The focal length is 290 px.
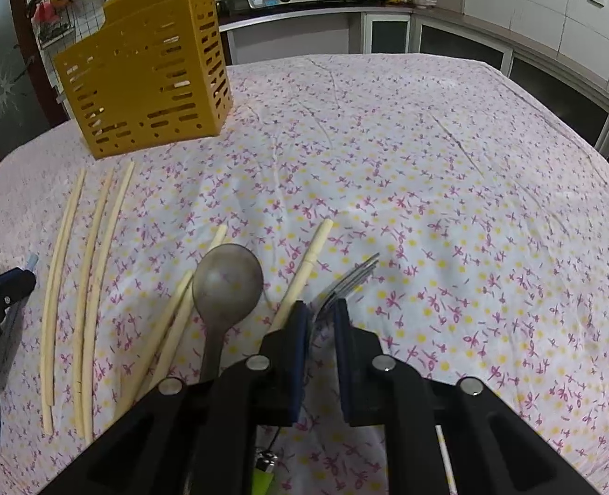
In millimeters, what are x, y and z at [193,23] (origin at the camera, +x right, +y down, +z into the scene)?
(-86, -164, 153)

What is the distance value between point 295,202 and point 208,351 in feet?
0.315

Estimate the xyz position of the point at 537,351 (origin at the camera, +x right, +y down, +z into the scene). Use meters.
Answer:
(0.110, 0.052, 0.097)

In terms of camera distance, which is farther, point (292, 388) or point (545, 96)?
point (545, 96)

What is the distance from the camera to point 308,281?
0.446 ft

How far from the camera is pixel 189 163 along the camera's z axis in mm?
207

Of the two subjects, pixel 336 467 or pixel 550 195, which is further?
pixel 550 195

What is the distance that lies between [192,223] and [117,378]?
10.1 centimetres

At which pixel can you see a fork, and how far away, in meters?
(351, 279), 0.131 meters

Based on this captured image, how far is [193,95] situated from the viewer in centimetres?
20.1

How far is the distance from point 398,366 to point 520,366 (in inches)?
3.00

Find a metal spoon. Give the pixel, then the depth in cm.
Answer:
(226, 284), 13.3 cm

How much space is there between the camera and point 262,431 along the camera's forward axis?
0.094 metres

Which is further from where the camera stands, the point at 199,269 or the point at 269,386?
the point at 199,269

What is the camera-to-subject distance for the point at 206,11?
17.3 cm

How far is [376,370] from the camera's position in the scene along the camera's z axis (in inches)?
2.98

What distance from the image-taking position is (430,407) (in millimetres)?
59

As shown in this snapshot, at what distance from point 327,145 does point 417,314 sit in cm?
13.7

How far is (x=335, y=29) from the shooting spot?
0.953 meters
